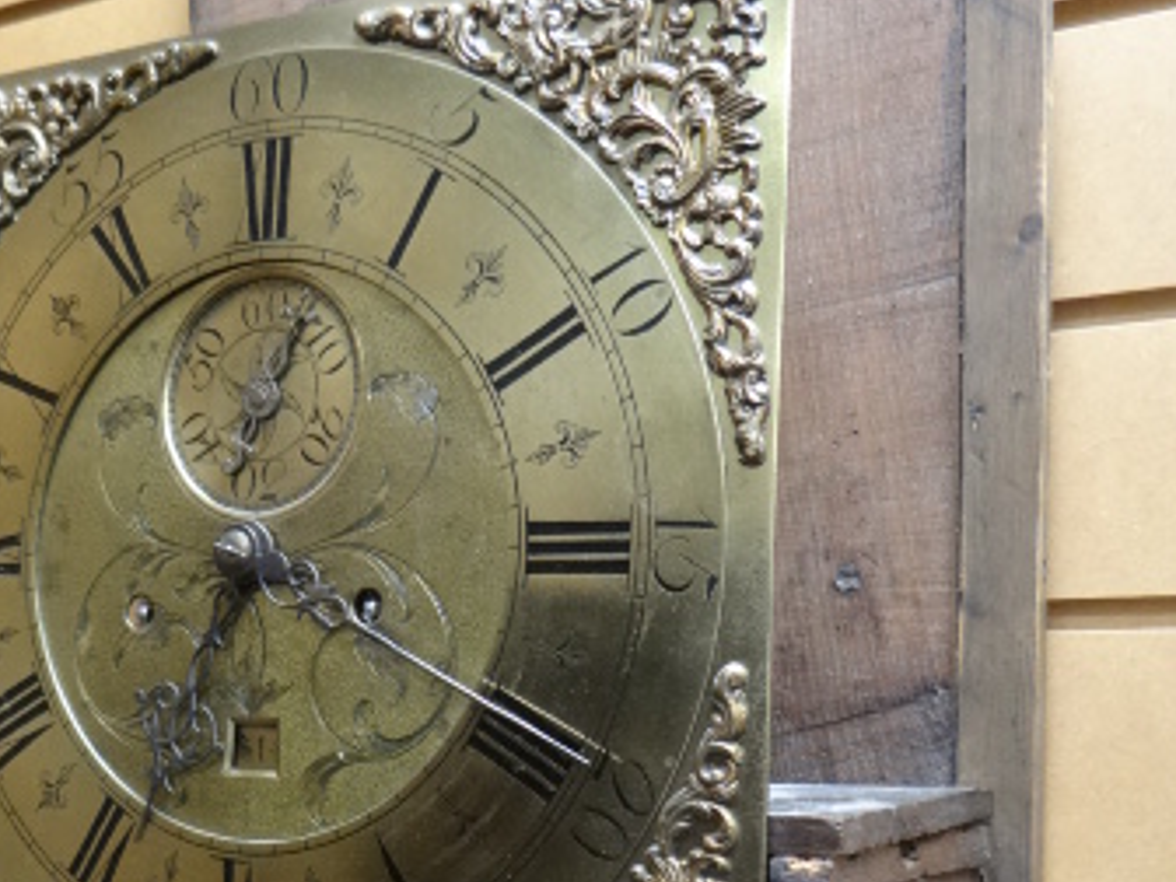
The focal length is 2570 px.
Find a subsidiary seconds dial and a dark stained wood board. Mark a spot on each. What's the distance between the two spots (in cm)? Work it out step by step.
Subsidiary seconds dial: at (260, 393), depth ~ 71.8 cm
Dark stained wood board: at (866, 78), depth ~ 74.9 cm
Offset in the image plane ~ 19.9 cm
Depth offset = 74.9 - 71.8 = 3.1 cm
Distance = sqrt(offset in the image plane**2 + depth offset**2) = sqrt(19.9**2 + 3.1**2) = 20.1 cm
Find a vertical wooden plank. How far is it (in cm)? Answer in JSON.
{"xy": [1002, 509], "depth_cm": 73.1}
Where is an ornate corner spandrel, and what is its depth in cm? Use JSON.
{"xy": [645, 120], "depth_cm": 65.8}
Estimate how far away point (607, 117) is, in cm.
66.5
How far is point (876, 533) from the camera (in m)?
0.746
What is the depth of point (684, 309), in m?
0.651
